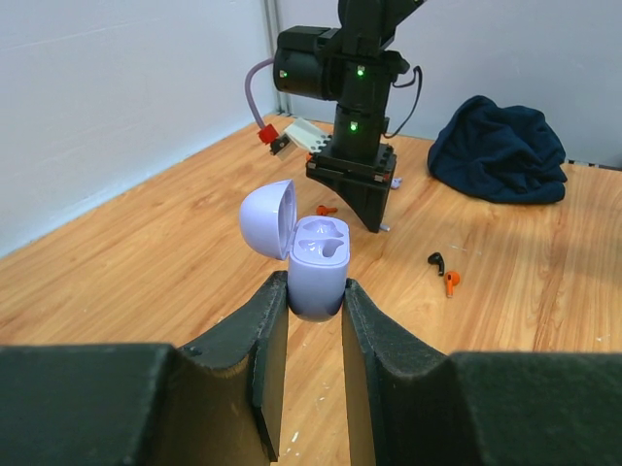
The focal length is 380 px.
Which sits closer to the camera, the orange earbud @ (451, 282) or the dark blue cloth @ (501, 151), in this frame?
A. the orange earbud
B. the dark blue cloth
A. the orange earbud
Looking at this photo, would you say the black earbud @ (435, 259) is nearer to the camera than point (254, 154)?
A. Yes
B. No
A. Yes
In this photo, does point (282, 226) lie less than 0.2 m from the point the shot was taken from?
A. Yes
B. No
A. Yes
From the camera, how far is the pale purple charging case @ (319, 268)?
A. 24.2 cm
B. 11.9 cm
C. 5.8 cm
B. 11.9 cm
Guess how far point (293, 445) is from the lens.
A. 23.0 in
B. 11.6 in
B. 11.6 in
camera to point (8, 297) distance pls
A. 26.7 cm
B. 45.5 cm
B. 45.5 cm
